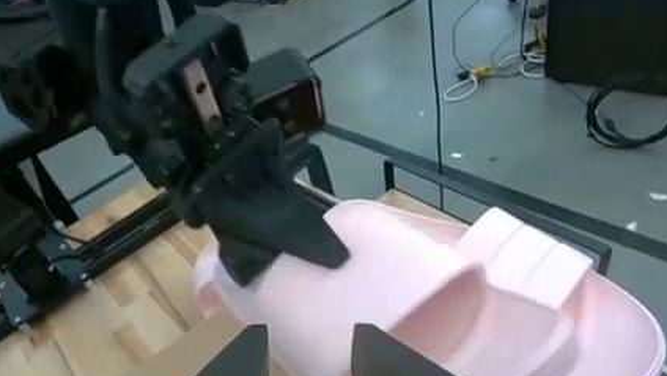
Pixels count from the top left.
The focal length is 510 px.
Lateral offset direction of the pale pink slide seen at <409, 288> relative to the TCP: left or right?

right

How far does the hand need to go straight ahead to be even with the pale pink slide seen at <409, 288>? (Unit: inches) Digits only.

4.1

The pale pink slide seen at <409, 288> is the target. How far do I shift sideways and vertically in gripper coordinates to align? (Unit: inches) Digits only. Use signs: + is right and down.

2.0, 1.4

